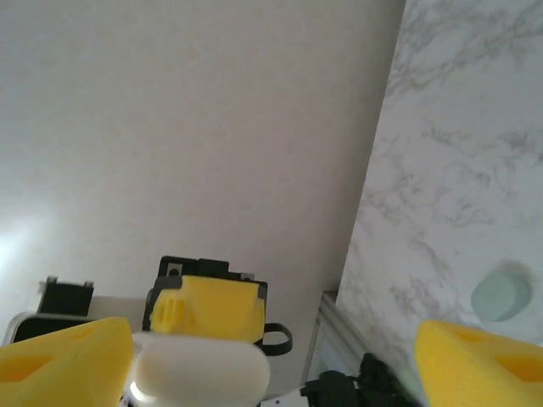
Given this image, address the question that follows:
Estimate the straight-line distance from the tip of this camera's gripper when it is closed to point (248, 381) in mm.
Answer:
18

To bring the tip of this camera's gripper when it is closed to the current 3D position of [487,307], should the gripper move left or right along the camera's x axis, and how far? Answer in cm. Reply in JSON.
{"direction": "right", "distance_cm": 23.9}

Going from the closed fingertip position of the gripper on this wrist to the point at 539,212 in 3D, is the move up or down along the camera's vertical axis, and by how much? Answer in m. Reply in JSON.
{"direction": "up", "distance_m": 0.029}

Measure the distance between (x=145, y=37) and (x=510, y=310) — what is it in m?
0.669

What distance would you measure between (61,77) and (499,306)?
2.340ft

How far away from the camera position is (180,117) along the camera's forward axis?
2.052 feet

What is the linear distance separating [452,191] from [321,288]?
409mm

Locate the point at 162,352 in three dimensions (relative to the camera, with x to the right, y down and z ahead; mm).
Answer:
(-32, 43, 98)

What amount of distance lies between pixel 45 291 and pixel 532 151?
45.8cm

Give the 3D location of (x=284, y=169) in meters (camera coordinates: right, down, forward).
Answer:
(0.027, -0.078, 0.704)

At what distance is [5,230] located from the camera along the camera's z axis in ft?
1.904

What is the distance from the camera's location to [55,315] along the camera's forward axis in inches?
6.34

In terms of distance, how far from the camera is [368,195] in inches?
26.29

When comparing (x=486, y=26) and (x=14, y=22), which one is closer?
(x=486, y=26)

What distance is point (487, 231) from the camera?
1.323 feet

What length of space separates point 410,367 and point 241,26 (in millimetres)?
649

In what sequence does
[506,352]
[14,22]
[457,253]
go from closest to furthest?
1. [506,352]
2. [457,253]
3. [14,22]

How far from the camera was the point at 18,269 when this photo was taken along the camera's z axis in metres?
0.598

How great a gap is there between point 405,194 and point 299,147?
24.4 centimetres

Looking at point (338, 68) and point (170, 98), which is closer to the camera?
point (170, 98)

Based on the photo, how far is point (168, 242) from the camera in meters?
0.662

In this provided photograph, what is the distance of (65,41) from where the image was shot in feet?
1.817

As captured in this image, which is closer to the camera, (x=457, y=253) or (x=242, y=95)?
(x=457, y=253)

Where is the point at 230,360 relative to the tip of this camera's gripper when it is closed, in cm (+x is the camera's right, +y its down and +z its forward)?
(-1.3, 1.1, 0.7)

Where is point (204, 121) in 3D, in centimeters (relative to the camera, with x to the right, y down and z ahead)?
(-12.9, -16.1, 63.9)

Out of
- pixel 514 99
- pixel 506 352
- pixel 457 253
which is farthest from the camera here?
pixel 457 253

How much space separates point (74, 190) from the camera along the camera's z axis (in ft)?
1.959
